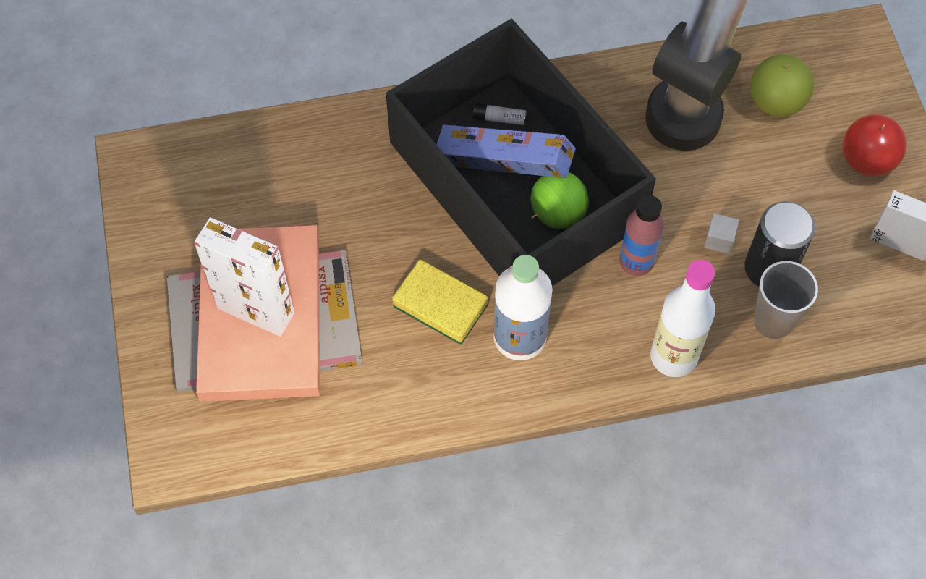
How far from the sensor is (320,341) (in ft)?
5.90

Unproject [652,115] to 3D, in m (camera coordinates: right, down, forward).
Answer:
(0.254, -0.232, 1.919)

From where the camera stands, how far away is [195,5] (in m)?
2.96

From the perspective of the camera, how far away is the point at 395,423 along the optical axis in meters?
1.76

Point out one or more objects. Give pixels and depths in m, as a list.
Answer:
- bottle [521, 309]: 1.675 m
- cup [785, 294]: 1.802 m

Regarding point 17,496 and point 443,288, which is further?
point 17,496

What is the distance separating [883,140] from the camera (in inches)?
73.02

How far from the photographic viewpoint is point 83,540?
8.068ft

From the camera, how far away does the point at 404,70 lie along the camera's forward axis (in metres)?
2.89

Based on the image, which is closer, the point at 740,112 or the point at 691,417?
the point at 740,112

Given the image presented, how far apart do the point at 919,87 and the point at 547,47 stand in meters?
0.75

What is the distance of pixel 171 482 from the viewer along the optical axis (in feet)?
5.67

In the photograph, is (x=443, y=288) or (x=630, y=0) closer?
(x=443, y=288)

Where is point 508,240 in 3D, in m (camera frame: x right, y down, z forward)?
(0.056, -0.059, 1.738)

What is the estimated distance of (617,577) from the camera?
2429mm

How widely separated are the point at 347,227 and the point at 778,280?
1.823ft

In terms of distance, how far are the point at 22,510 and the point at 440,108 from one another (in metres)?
1.11

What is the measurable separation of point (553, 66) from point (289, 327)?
47.6 centimetres
